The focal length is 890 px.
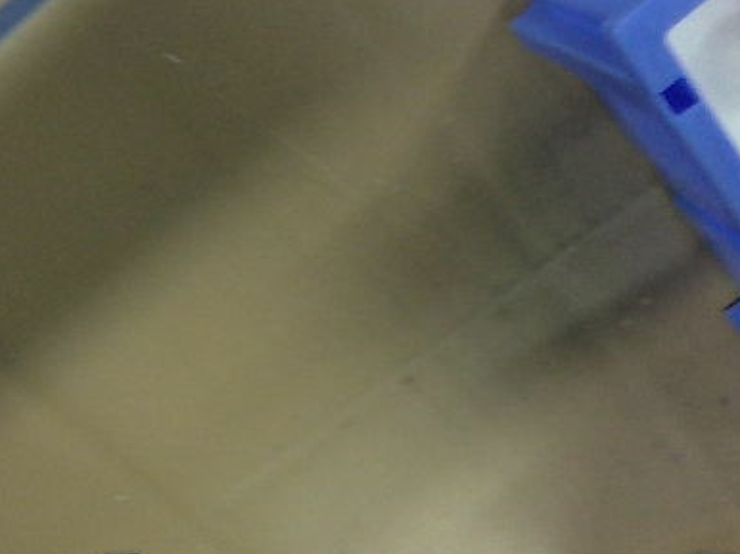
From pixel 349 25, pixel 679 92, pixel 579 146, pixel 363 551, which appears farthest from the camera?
pixel 363 551

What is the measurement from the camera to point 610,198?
1.456ft

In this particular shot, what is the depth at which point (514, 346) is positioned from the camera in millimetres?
469

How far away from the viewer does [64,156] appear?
0.395m

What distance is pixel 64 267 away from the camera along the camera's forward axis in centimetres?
41.6

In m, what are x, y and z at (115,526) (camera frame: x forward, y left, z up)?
(0.478, 0.139, -0.137)

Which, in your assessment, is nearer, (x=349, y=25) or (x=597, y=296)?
(x=349, y=25)

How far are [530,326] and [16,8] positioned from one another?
0.287 m

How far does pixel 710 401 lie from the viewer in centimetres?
49.9

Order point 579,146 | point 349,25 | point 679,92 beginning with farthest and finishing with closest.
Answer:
point 579,146 > point 349,25 > point 679,92

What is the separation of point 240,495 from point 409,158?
0.206 meters

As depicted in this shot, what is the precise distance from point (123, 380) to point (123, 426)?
2.7 centimetres

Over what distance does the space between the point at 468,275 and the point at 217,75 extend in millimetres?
157

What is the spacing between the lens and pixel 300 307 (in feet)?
1.451

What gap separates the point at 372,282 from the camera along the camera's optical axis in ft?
1.453

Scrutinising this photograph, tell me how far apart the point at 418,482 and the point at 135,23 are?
0.282m

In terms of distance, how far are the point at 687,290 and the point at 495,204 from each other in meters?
0.117

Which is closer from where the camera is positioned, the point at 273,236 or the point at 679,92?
the point at 679,92

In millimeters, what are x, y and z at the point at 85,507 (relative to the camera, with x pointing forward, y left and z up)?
(470, 154, -124)

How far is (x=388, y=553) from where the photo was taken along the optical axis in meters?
0.510

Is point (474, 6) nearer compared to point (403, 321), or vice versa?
point (474, 6)

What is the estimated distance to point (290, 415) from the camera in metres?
0.466

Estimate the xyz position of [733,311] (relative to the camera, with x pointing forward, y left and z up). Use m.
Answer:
(0.466, -0.186, -0.018)
